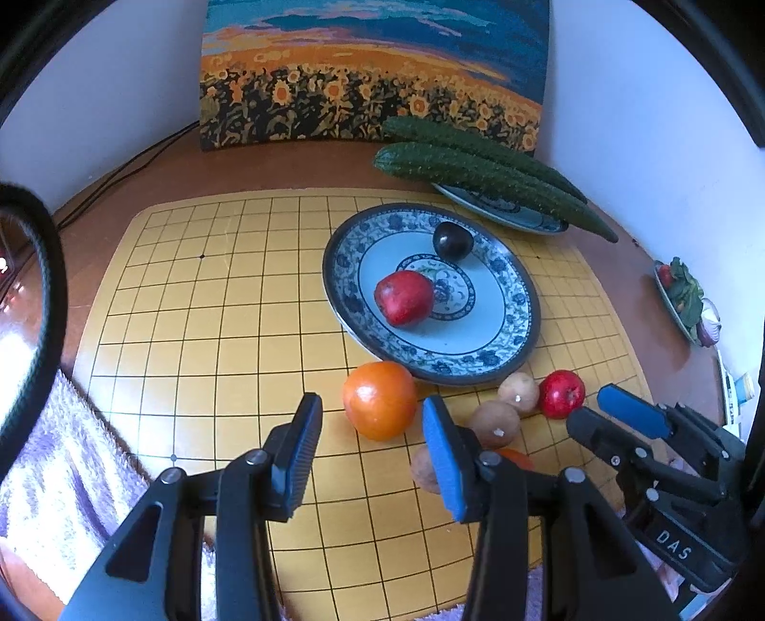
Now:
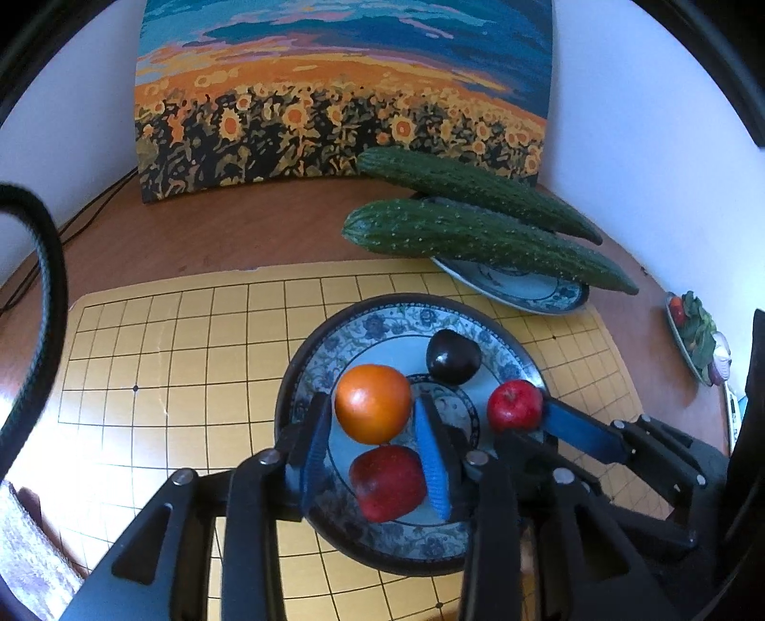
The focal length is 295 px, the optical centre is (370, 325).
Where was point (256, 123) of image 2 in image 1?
[303, 94]
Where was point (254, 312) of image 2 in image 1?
[304, 212]
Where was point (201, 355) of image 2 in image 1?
[261, 235]
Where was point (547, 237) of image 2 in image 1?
[527, 177]
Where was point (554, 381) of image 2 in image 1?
[538, 284]
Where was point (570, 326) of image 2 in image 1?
[552, 255]
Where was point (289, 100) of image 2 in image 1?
[329, 78]
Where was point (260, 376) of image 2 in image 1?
[309, 247]
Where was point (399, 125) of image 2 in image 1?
[416, 102]
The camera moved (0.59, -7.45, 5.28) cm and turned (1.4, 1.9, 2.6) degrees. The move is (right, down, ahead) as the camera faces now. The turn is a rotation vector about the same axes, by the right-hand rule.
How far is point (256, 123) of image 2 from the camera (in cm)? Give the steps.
In image 1: (303, 94)
Lens distortion: too large to triangulate
Estimated depth ~ 21.3 cm
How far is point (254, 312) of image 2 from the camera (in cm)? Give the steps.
In image 1: (304, 212)
Lens distortion: too large to triangulate
Estimated depth ~ 16.7 cm
